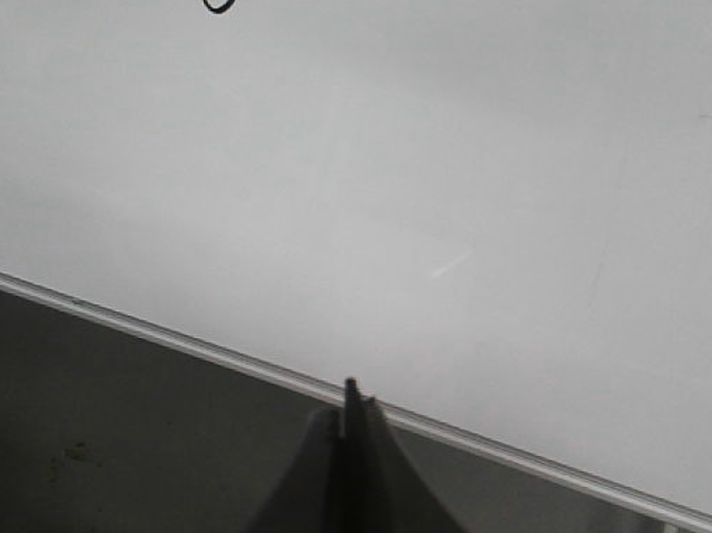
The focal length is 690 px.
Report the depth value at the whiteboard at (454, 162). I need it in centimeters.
37.7
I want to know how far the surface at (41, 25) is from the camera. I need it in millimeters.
419
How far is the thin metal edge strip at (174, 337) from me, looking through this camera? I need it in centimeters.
51.8
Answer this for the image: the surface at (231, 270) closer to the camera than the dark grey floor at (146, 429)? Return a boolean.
true
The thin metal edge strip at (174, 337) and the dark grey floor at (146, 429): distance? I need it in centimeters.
76.2
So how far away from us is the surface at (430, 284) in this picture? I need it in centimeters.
42.4
